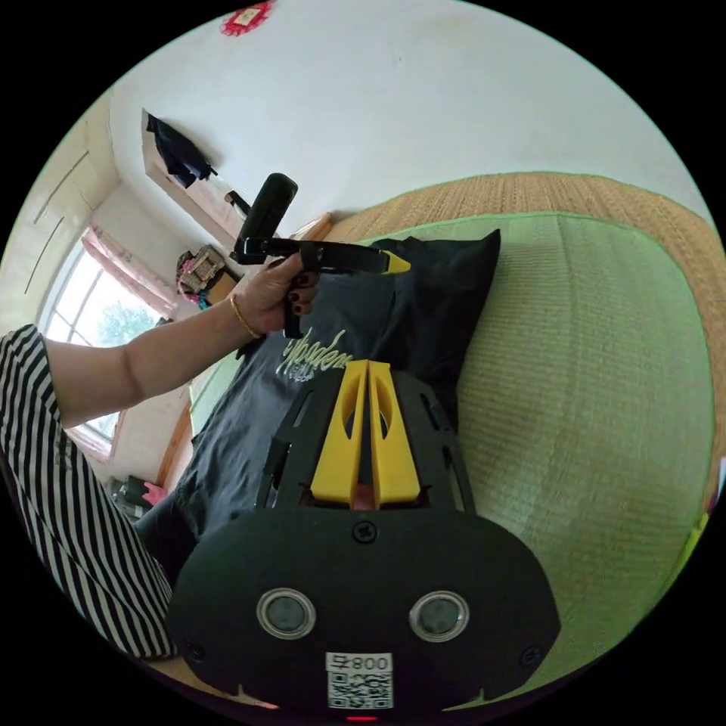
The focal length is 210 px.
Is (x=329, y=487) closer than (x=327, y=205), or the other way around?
(x=329, y=487)

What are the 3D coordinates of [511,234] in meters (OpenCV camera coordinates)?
(0.310, -0.286, 0.329)

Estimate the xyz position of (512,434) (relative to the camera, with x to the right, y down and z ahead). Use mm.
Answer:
(165, 71, 197)

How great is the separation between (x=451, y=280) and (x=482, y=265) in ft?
0.210

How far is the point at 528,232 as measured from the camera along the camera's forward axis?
0.306 m

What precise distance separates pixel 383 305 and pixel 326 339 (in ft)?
0.509

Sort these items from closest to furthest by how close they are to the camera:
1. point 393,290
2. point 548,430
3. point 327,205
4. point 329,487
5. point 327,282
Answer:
1. point 329,487
2. point 548,430
3. point 393,290
4. point 327,282
5. point 327,205

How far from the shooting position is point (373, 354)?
364 millimetres

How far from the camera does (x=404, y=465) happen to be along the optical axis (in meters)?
0.068

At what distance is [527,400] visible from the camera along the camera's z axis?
0.665 feet

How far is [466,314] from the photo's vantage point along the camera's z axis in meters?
0.295

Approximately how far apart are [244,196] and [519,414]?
6.872ft

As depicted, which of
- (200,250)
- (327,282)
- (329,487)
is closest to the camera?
(329,487)

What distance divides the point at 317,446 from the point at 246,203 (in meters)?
2.071

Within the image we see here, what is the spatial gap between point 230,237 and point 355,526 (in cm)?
334.5

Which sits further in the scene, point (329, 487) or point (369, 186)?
point (369, 186)

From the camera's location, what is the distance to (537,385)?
0.203m

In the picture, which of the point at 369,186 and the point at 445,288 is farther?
the point at 369,186

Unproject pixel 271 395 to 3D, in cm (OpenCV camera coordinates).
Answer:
(-23.4, 6.3, 49.8)

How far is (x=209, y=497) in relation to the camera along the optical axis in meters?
0.407

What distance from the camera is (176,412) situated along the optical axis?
2.896 metres

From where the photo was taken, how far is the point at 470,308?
29.6 cm

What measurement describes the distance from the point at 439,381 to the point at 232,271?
3.748 meters
